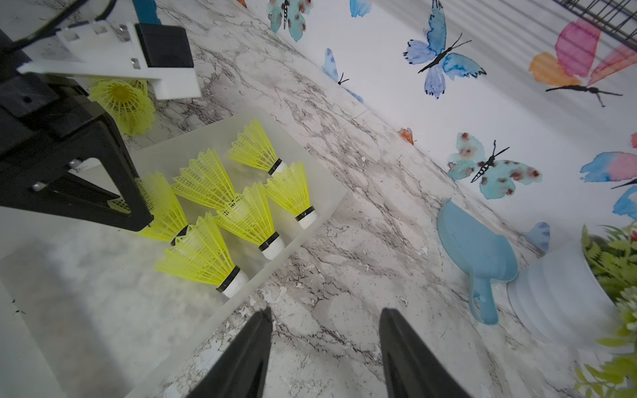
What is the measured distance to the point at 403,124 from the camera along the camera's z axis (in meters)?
0.482

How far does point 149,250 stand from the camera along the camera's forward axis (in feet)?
0.742

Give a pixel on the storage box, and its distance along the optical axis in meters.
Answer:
[271,267], 0.240 meters

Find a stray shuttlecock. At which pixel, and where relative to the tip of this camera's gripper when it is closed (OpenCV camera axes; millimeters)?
[120, 100], offset (-244, -161, 176)

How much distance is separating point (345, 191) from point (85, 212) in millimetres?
232

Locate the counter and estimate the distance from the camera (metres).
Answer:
(361,241), 0.315 metres

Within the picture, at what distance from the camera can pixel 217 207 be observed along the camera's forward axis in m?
0.237

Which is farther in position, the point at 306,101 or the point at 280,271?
the point at 306,101

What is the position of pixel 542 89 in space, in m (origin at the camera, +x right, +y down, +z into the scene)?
(0.335, -0.153, 0.335)

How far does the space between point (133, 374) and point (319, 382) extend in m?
0.158

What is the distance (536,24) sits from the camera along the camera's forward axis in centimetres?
30.8

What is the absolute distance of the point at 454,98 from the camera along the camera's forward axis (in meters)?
0.406

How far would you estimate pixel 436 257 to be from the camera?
1.124ft

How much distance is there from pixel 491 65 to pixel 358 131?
230 mm

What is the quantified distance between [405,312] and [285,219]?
187 mm

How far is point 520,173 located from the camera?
40.0 centimetres

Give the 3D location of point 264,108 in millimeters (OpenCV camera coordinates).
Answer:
(-99, -148, 396)

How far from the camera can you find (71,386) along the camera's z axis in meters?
0.166

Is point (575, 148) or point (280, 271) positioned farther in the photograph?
point (575, 148)

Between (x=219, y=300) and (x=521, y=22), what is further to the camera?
(x=521, y=22)
